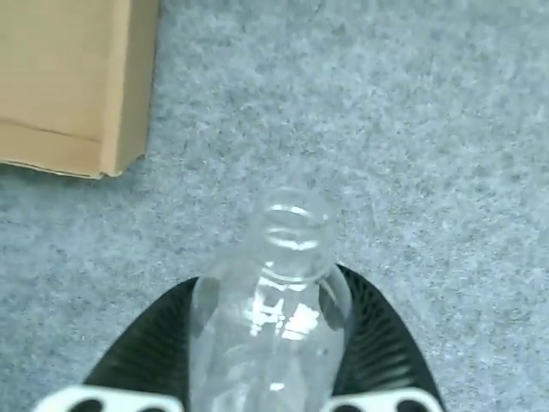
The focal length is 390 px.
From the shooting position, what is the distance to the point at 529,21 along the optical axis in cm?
16.2

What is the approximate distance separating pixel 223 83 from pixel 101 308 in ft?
0.44

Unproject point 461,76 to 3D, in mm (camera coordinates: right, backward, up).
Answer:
(77, -169, 56)

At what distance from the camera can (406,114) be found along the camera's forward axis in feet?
0.57

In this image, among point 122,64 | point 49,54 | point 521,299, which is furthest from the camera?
point 521,299

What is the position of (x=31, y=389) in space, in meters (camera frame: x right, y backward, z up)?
(-0.146, -0.222, -0.105)

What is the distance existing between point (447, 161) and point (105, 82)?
156 mm

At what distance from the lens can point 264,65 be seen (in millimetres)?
166

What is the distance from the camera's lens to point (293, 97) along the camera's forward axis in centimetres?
17.0

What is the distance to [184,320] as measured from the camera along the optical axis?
0.10 m

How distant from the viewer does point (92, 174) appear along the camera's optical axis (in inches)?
5.47

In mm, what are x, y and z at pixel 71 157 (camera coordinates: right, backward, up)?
(-82, -149, 19)

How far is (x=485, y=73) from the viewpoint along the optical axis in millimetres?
168

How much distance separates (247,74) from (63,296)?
148 millimetres

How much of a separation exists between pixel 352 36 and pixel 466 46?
0.160 feet

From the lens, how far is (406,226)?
0.19 metres

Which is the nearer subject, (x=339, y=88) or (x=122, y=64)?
(x=122, y=64)

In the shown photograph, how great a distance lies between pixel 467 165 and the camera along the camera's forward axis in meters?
0.18

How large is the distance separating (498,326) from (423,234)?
2.88 inches

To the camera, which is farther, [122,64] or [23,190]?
[23,190]

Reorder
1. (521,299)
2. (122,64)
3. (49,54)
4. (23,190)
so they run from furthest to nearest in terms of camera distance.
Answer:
(521,299) → (23,190) → (49,54) → (122,64)

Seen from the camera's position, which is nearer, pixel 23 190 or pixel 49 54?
pixel 49 54

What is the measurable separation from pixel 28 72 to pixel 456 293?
0.23 metres
